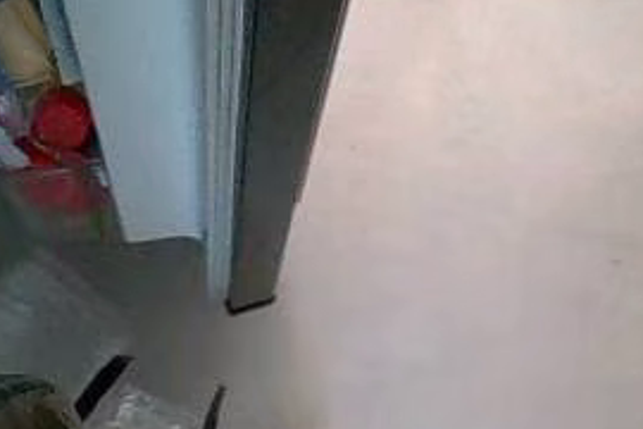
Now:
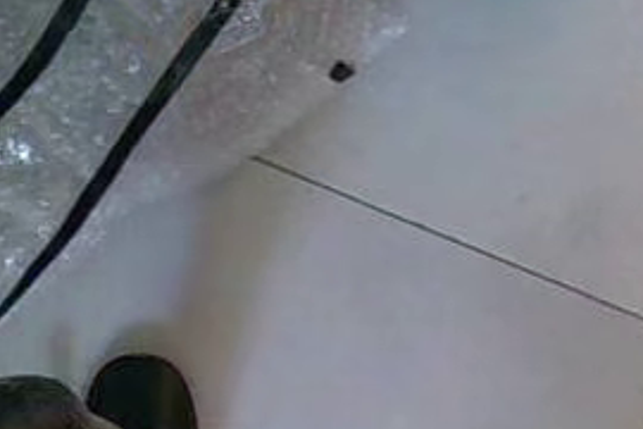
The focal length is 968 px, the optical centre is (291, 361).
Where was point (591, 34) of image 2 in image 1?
[531, 336]
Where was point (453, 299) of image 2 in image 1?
out of view
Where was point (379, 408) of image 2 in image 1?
out of view
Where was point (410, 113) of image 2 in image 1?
out of view
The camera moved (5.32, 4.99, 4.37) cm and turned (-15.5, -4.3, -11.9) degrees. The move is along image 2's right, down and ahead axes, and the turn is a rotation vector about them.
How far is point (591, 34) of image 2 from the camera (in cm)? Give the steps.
Same point in image 1: (531, 336)
Lens distortion: small
Corrected for the turn = (531, 336) rotated by (15.5, 4.3, 11.9) degrees = (649, 126)
Disparity in y = 126 - 34 = 92 px
Pixels from centre = 126 - 361 = -235 px
Depth = (focal length · move down - pixels from centre · move ahead) / disparity = (968 · 4.99 - (-235) · 4.37) / 92 = (4830.32 - (-1026.95)) / 92 = 5857.27 / 92 = 63.7 cm
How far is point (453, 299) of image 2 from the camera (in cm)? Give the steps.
Same point in image 1: out of view, so can't triangulate
Depth ≈ 63.8 cm
